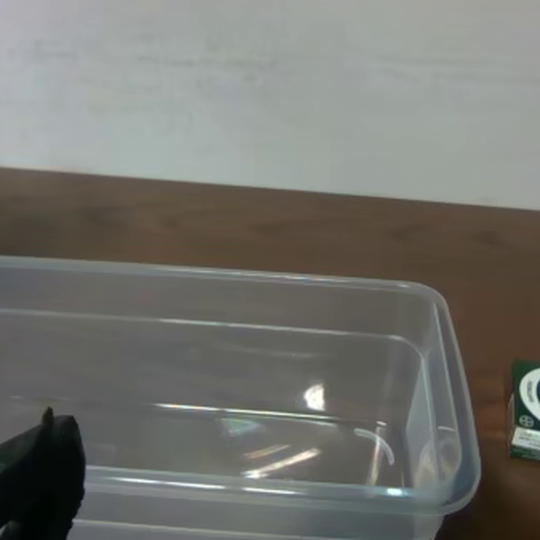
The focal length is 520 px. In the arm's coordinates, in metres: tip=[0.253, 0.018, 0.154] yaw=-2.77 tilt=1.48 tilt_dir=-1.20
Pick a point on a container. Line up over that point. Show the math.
Container: pixel (263, 388)
Going straight down, the gripper lands: below the image
Error right in the image ≈ -0.046 m
Error up in the image ≈ 0.168 m
Image right, in the arm's axes = (cos(yaw), sin(yaw)) = (cos(-2.77), sin(-2.77)) = (-0.932, -0.363)
Image up, in the arm's axes = (-sin(yaw), cos(yaw)) = (0.363, -0.932)
Move = error right · image right + error up · image up = -0.046 · (-0.932, -0.363) + 0.168 · (0.363, -0.932) = (0.104, -0.140) m
New position = tip + move = (0.253, 0.018) + (0.104, -0.140) = (0.357, -0.122) m
Length of the move = √(0.104² + (-0.140)²) = 0.174 m
Lined up before moving (within 0.02 m)? 0.174 ≥ 0.02, so no
